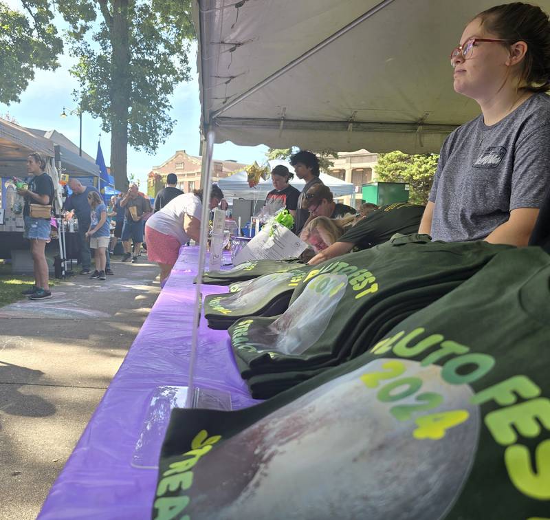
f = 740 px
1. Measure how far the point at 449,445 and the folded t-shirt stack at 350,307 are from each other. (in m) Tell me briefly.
My estimate is 0.33 meters.
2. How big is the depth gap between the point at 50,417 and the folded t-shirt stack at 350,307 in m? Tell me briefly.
Roughly 0.75 meters.
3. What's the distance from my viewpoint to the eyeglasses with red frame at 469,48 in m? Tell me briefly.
The depth is 1.54 meters.
